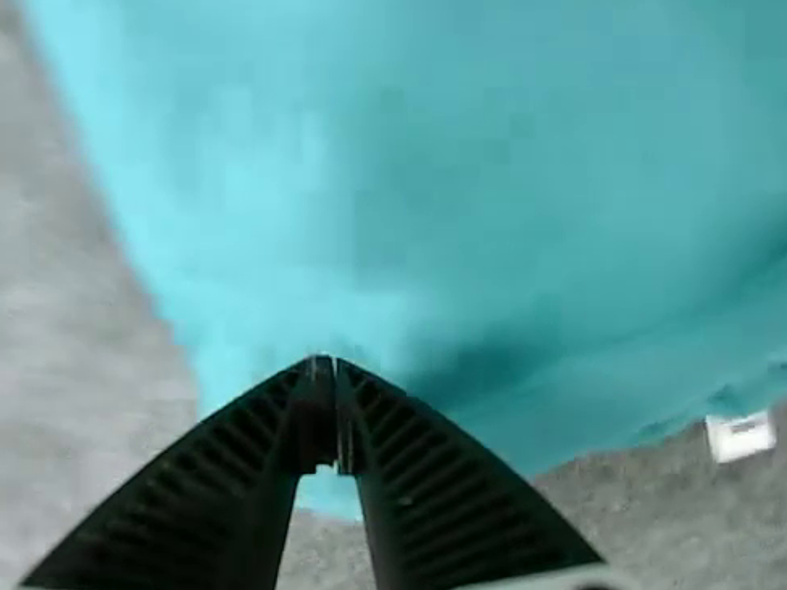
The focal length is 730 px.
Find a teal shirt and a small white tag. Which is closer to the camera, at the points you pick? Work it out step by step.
Teal shirt: at (536, 150), depth ≈ 15.5 cm
Small white tag: at (737, 437), depth ≈ 18.6 cm
Compare the depths: 15.5 < 18.6
Closer: teal shirt
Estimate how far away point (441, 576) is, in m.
0.08
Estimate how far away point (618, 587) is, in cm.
7.6
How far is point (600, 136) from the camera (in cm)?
15.4
